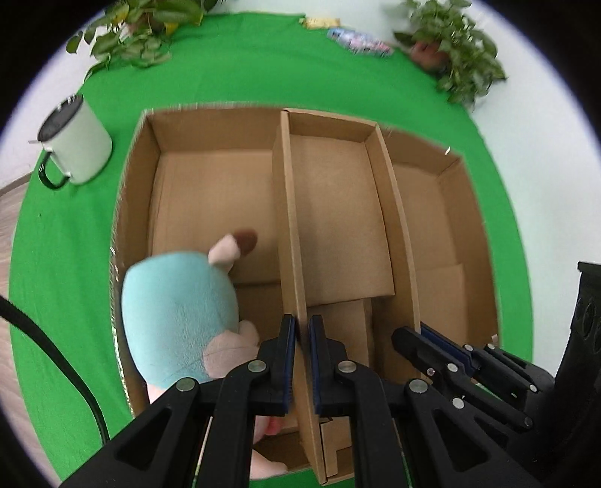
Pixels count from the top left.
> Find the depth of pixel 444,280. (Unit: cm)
28.7cm
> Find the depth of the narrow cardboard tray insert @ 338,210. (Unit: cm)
16.6cm
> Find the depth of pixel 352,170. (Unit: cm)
17.6cm
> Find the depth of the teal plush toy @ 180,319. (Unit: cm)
12.3cm
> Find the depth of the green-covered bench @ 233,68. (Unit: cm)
30.2cm
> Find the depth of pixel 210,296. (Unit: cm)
13.8cm
